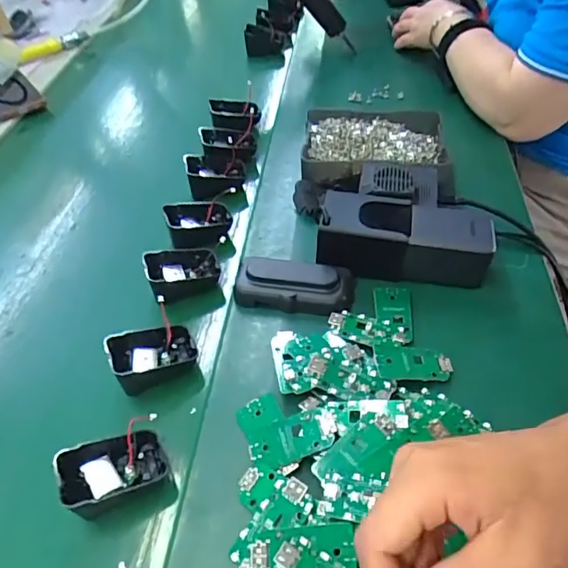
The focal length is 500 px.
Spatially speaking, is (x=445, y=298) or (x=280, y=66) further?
(x=280, y=66)

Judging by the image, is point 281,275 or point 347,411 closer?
point 347,411

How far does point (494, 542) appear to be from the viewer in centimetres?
20.1

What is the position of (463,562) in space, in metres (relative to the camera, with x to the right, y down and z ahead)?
(0.072, 0.112, 0.201)

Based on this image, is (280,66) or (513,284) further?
(280,66)

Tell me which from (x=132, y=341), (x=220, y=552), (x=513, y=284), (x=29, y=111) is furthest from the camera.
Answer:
(x=29, y=111)

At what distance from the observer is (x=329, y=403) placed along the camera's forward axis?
1.232 feet

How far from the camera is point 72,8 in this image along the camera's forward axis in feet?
3.91

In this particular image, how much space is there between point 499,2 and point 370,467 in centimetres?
65.6

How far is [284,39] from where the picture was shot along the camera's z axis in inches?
36.93

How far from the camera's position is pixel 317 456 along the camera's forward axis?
0.35 m

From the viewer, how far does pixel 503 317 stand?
1.475 feet

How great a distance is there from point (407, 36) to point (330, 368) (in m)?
0.66

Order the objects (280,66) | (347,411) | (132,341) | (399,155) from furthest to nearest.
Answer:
(280,66)
(399,155)
(132,341)
(347,411)

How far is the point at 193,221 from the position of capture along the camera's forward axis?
54.4cm

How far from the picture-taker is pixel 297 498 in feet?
1.06

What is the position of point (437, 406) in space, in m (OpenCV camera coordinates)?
(0.117, 0.093, 0.382)

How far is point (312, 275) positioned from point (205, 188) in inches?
8.12

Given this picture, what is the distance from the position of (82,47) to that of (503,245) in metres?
0.89

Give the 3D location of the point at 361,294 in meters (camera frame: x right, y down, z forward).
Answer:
(0.070, 0.009, 0.459)

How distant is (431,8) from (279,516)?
2.430 ft

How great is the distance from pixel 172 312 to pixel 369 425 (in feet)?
0.73

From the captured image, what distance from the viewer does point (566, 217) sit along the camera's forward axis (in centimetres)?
71.4
